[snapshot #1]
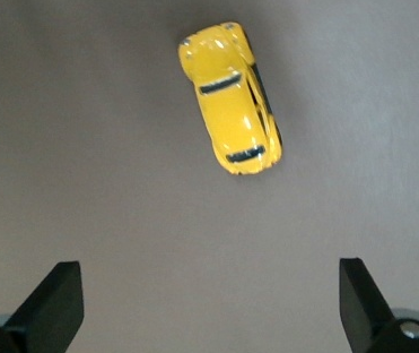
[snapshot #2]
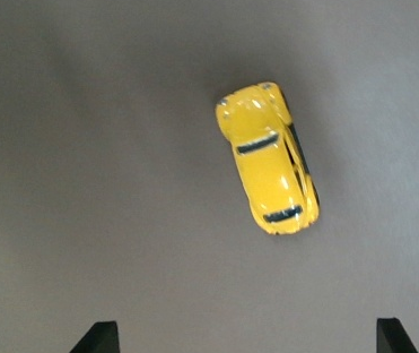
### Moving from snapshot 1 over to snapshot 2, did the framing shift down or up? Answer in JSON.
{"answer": "up"}

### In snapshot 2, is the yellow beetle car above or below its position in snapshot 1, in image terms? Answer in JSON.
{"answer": "below"}

